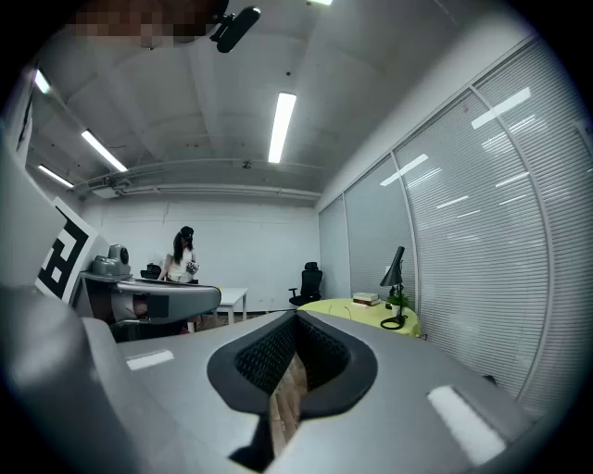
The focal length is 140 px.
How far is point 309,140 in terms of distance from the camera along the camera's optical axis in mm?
2641

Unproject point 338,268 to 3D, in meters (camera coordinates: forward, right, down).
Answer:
(2.463, 0.769, 0.540)

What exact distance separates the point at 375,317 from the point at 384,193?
138.9cm

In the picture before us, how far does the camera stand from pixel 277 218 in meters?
3.42

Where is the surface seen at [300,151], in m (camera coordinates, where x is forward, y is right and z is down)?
(2.964, 0.097, -2.076)

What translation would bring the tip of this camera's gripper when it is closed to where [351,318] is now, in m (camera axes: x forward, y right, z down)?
(0.815, 0.418, 0.541)

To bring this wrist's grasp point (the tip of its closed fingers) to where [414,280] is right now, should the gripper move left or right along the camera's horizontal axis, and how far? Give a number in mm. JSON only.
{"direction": "right", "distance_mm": 1146}

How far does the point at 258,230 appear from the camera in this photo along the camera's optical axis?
10.683 ft

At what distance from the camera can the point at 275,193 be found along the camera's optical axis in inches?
118.54

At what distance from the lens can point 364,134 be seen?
5.654 feet

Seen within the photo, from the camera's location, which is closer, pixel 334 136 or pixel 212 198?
pixel 334 136

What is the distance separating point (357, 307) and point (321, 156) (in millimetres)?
3296

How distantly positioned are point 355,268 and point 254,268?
2.15 metres

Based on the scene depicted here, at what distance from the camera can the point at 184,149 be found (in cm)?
250.8

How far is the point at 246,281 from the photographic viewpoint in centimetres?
297.7

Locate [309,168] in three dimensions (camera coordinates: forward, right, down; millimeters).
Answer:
(3229, 308, -1748)

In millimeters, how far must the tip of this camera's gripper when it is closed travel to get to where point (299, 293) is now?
3341

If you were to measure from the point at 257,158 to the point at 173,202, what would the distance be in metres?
2.42

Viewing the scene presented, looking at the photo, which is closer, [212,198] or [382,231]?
[382,231]

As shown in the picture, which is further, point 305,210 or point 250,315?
point 305,210

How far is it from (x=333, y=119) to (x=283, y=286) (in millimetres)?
3662

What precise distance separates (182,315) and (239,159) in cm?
284.8

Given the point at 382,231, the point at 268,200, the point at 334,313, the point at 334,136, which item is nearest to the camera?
the point at 334,313

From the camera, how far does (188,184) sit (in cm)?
242.9

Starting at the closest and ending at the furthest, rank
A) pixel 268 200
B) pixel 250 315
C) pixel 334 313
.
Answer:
pixel 334 313, pixel 250 315, pixel 268 200

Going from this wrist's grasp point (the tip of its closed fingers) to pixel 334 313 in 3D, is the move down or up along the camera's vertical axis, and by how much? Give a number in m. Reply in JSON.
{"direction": "down", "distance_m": 0.572}

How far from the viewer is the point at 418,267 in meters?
1.06
